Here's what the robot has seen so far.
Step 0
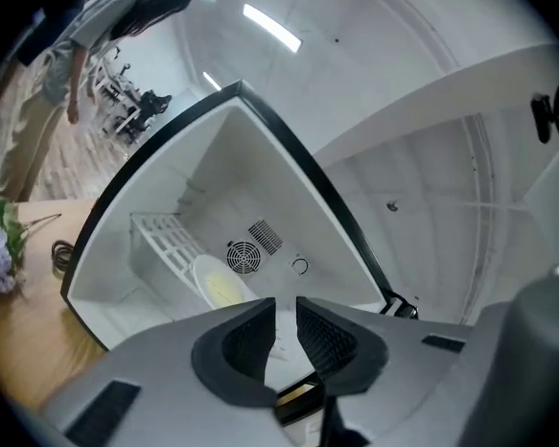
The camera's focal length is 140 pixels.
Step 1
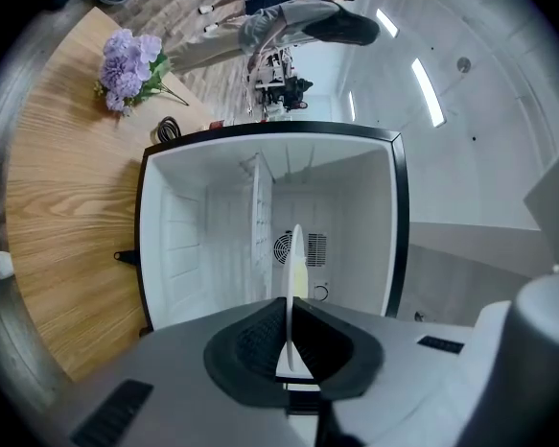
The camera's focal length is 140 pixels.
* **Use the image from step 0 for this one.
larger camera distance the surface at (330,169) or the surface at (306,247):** surface at (330,169)
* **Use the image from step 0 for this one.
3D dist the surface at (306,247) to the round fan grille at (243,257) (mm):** 155
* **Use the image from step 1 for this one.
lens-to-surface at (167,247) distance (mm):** 260
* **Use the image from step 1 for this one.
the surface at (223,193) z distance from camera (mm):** 388
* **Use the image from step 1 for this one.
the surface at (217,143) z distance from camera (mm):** 189
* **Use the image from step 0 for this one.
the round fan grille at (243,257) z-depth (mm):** 335
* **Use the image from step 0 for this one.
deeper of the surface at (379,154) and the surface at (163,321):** surface at (379,154)
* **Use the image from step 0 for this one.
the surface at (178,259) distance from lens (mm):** 184
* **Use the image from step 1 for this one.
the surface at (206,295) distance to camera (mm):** 373
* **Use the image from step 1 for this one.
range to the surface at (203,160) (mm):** 231
